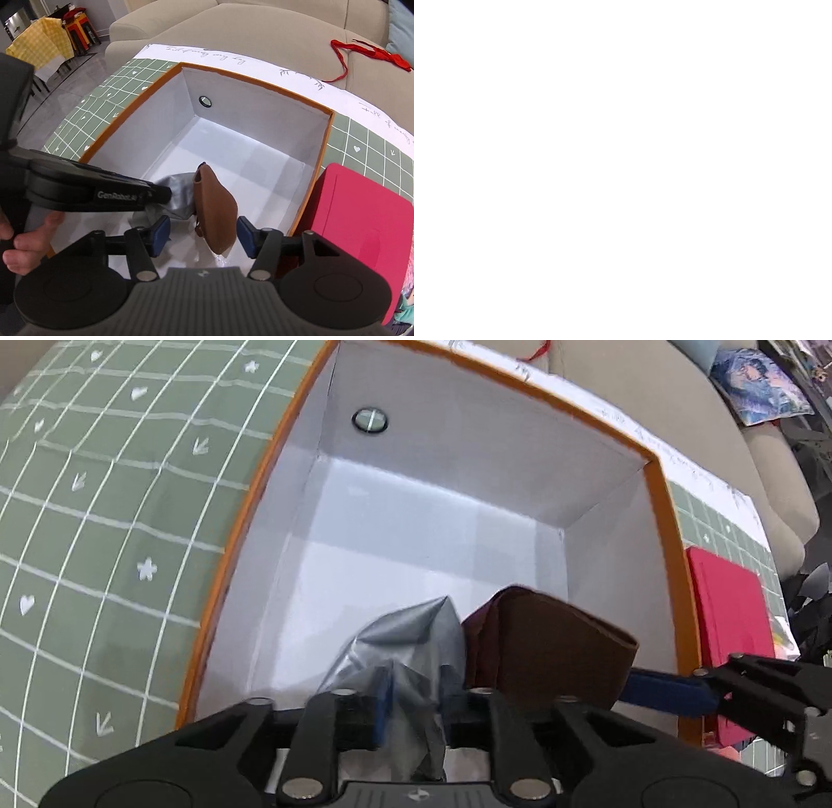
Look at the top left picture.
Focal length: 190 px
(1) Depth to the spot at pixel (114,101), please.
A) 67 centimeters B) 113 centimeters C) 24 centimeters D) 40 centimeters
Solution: D
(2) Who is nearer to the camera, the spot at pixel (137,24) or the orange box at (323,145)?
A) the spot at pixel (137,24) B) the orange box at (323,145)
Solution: B
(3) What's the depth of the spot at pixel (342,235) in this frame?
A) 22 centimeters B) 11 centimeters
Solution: B
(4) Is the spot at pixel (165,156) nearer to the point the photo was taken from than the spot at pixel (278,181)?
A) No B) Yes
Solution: A
